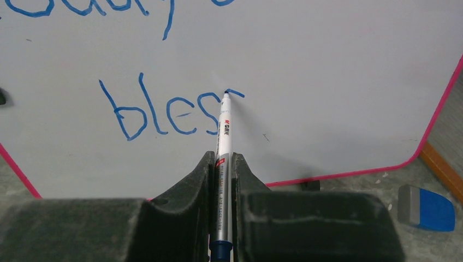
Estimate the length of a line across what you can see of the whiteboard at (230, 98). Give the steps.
True span ~ 37.4 cm
Endpoints: (9, 98), (444, 98)
Span in the image = 444 - 9 = 435 px
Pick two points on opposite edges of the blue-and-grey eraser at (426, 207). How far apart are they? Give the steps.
True span ~ 4.4 cm
Endpoints: (421, 228), (431, 192)
Span in the image = sqrt((431 - 421)**2 + (228 - 192)**2) = 37 px
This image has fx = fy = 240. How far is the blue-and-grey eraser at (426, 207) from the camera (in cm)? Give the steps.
Depth = focal length * true span / span in the image = 240 * 4.4 / 37 = 28.5 cm
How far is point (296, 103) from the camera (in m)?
0.21
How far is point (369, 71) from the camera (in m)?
0.20
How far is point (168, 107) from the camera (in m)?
0.20
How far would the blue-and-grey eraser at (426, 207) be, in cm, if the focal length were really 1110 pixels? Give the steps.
Depth = focal length * true span / span in the image = 1110 * 4.4 / 37 = 132.0 cm
